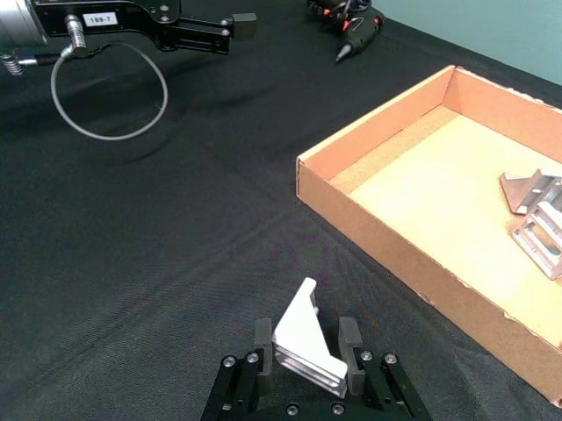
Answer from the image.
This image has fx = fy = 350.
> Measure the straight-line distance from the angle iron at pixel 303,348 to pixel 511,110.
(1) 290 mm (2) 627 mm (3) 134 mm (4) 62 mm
1
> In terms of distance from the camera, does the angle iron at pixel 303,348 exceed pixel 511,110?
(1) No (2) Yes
1
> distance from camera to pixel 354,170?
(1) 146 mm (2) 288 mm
2
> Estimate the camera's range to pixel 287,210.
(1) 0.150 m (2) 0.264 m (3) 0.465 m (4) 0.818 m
2
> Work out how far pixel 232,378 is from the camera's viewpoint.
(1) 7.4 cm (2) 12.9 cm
2
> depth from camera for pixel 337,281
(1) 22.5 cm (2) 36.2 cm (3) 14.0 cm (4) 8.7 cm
1
